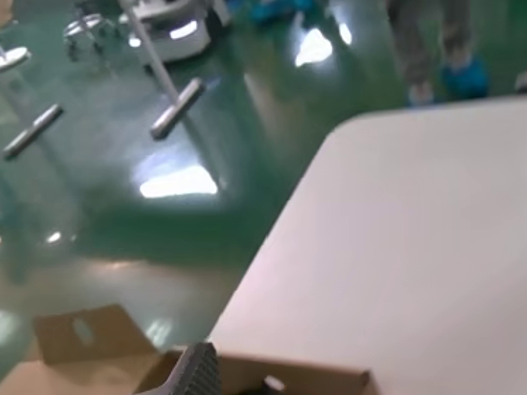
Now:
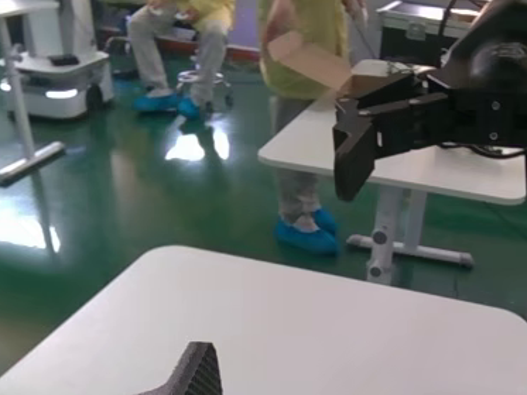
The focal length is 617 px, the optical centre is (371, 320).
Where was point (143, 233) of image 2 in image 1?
[297, 148]
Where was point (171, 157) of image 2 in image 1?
[301, 62]
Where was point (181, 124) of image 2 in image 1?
[302, 22]
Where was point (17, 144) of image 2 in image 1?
[161, 95]
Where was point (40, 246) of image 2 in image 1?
[209, 189]
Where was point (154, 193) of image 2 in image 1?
[296, 106]
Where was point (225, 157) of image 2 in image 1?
[352, 44]
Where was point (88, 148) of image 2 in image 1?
[223, 78]
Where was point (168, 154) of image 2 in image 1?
[298, 59]
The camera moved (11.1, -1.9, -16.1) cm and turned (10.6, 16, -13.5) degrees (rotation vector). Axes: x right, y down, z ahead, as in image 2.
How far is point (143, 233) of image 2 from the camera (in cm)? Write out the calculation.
Match in image 1: (297, 148)
Lens distortion: small
With the camera's turn undone = (297, 148) rotated by (-10.6, -16, 13.5) degrees = (150, 225)
Shift in y = 225 - 233 = -8 px, too small to triangulate
Depth by eye ~ 250.8 cm
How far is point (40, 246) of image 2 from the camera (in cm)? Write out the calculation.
Match in image 1: (209, 189)
Lens distortion: small
With the camera's turn undone = (209, 189) rotated by (-10.6, -16, 13.5) degrees = (40, 238)
Shift in y = 238 - 246 = -8 px, too small to triangulate
Depth by eye ~ 233.7 cm
